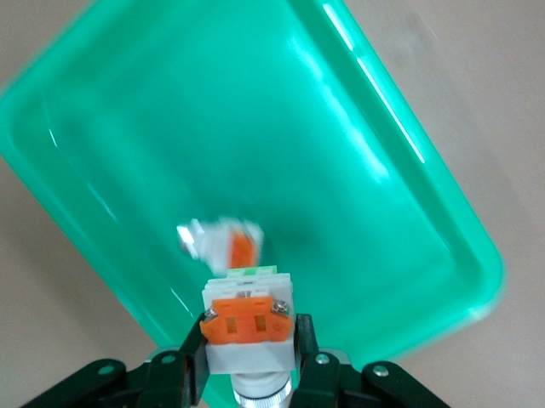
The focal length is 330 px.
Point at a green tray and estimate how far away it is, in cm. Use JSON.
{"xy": [169, 112], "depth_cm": 25.7}
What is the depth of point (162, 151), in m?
0.267
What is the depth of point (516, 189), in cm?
24.2
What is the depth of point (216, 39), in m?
0.240
